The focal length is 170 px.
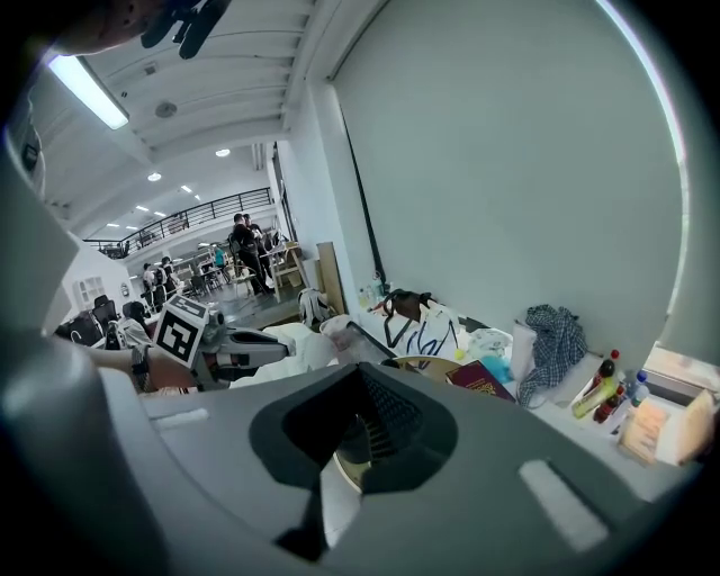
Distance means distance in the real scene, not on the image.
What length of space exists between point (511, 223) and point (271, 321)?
96.77 inches

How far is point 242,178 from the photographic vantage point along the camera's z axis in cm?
500.0

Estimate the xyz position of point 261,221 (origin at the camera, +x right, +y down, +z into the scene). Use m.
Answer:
(-3.746, -2.317, 5.778)

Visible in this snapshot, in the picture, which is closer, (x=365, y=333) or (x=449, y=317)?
(x=449, y=317)

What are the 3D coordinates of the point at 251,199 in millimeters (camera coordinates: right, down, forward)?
(-4054, -3074, 5389)

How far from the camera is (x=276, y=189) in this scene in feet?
16.887

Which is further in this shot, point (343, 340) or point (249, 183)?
point (249, 183)

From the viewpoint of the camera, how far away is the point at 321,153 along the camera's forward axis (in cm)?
124.2

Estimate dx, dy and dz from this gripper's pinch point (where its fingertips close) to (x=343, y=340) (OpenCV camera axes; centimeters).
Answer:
(-15.2, 52.5, 151.5)

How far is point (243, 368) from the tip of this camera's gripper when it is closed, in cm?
20.1

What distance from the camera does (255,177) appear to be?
523.8cm

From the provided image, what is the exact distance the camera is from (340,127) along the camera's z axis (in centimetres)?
118.9

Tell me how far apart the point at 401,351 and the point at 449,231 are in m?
0.894

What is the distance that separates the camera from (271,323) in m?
2.038

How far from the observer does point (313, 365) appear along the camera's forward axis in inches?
40.66

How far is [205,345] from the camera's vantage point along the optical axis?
17.7cm

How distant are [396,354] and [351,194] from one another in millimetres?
1385

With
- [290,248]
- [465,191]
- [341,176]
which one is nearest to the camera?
[465,191]

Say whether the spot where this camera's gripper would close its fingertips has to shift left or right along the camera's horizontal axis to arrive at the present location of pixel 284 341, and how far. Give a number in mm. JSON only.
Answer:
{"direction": "left", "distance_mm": 114}

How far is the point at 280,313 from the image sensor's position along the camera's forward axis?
2.219 m

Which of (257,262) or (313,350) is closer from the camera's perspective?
(313,350)

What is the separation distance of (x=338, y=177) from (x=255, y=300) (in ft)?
8.494

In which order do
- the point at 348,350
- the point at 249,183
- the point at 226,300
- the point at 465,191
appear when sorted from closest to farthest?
the point at 465,191, the point at 348,350, the point at 226,300, the point at 249,183

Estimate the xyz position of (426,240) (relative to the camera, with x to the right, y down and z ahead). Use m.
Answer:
(0.395, -0.245, 0.950)

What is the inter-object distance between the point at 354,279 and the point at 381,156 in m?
0.993

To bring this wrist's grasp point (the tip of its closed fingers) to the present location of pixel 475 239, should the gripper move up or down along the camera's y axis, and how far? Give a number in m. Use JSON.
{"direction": "up", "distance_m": 0.248}

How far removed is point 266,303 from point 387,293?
211.9 cm
